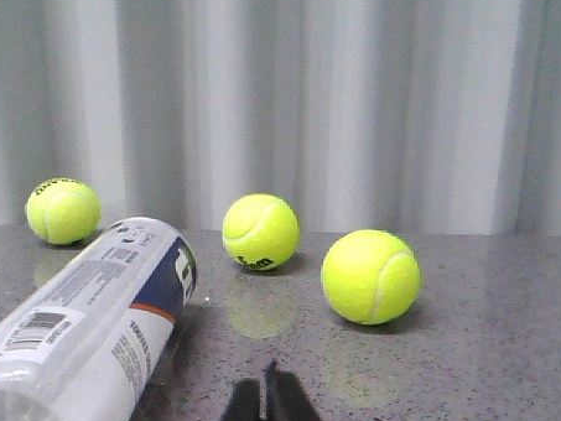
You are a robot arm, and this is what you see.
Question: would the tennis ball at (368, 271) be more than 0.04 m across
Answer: Yes.

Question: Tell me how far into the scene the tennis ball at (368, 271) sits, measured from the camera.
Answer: About 0.398 m.

